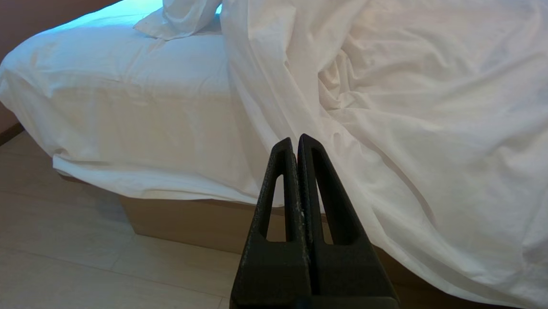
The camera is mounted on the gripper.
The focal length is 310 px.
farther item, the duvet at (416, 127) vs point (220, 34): point (220, 34)
